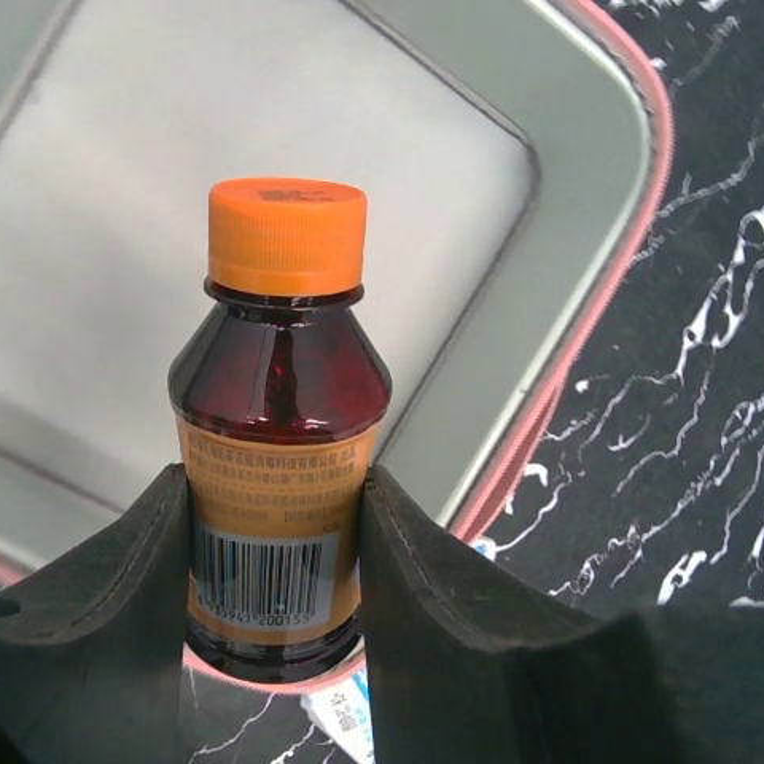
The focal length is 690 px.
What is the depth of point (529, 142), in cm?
30.9
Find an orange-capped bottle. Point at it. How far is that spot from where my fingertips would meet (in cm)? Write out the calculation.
Where the fingertips would meet: at (249, 471), depth ~ 14.9 cm
Orange-capped bottle: at (277, 378), depth ~ 11.7 cm
Ahead = object depth - fingertip depth = 11.7 - 14.9 = -3.2 cm
Right of the fingertips ~ 0.6 cm
Down from the fingertips ~ -1.9 cm
Distance = sqrt(ahead**2 + right**2 + down**2) = sqrt((-3.2)**2 + 0.6**2 + (-1.9)**2) = 3.8 cm
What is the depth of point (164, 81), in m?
0.28
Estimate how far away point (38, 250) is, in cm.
27.4
